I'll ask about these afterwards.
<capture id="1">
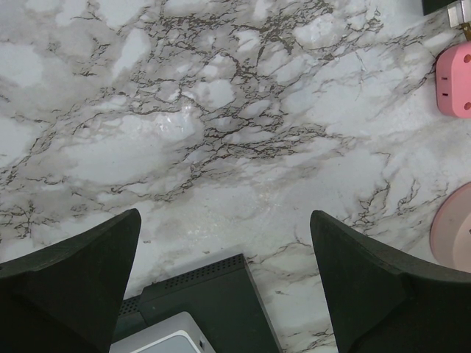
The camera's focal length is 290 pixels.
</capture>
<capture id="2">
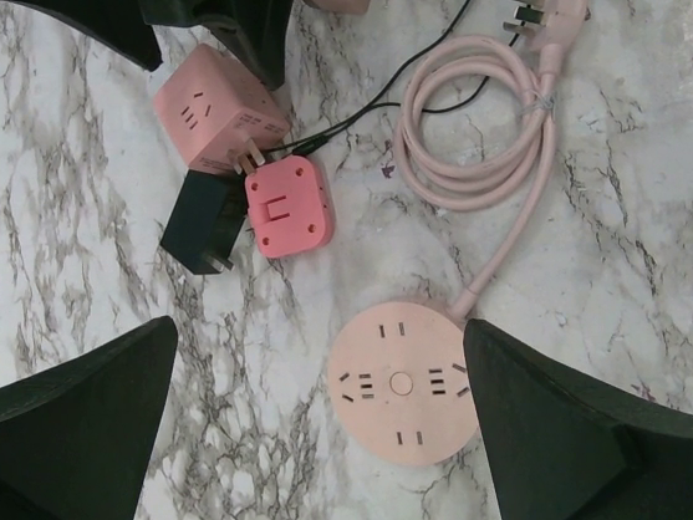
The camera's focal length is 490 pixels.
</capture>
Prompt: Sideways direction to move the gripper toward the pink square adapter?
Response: Left

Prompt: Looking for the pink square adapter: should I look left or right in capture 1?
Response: Right

